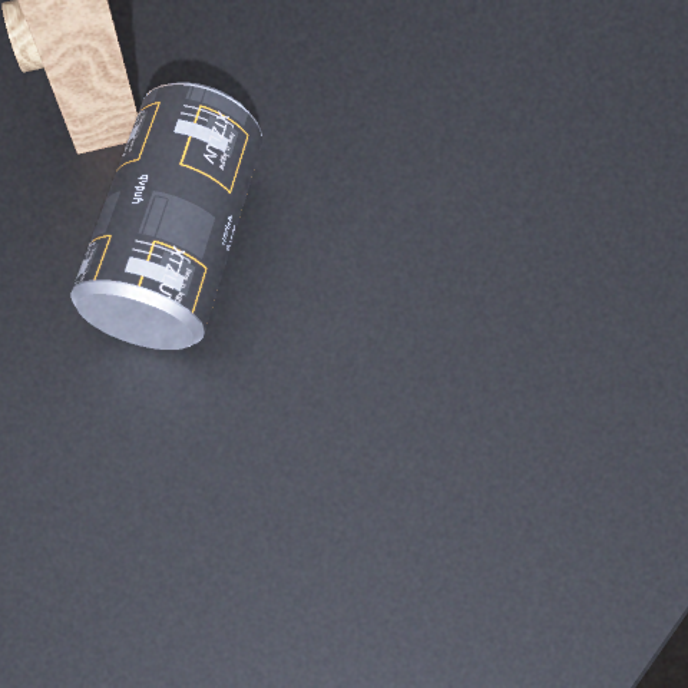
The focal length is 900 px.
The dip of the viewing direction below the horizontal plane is 67°.
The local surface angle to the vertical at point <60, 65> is 0°.
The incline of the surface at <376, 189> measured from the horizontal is 0°.
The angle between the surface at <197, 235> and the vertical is 48°.
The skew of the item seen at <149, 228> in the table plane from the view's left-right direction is 78°.
